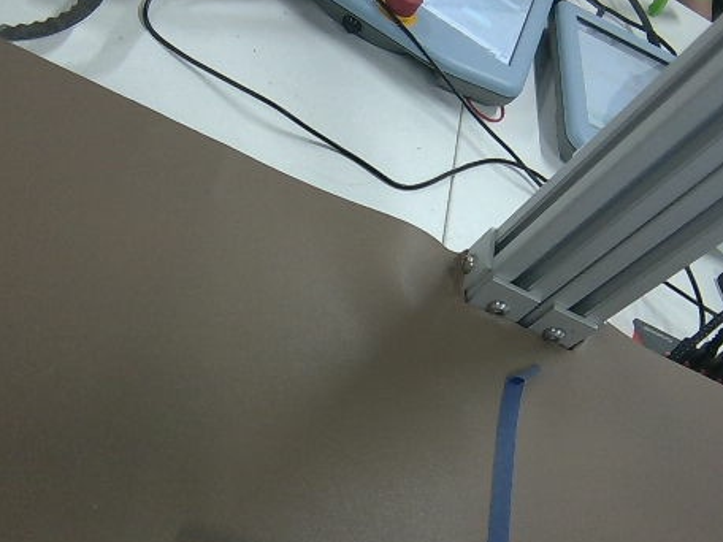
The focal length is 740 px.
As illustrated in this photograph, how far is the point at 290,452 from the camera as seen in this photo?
0.265 metres

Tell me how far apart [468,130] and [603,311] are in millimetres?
276

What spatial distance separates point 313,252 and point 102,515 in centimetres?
13.6

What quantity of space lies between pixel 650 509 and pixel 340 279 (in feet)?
0.575

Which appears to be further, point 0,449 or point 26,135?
point 26,135

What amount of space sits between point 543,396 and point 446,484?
2.82 inches

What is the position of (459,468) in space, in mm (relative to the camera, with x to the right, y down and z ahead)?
(39, 79, 295)

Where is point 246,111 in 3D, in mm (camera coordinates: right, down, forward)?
(-75, -104, 485)

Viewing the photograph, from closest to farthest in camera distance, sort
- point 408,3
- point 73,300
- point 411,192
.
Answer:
point 73,300 < point 411,192 < point 408,3

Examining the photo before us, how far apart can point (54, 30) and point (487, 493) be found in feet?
1.189

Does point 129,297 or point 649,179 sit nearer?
point 129,297

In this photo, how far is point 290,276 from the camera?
0.302 meters

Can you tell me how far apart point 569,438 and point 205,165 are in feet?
0.654

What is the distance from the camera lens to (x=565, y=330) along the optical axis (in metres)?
0.352

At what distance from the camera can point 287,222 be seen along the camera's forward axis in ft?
1.028

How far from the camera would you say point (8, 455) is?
22.1 cm

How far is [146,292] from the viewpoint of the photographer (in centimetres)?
26.8

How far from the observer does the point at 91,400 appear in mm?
241

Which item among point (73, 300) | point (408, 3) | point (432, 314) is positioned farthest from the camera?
point (408, 3)

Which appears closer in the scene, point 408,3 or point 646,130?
point 646,130

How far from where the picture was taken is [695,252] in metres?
0.307

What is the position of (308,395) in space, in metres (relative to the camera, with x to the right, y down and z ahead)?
(-0.020, 0.048, 0.279)

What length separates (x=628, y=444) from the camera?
34.6 centimetres
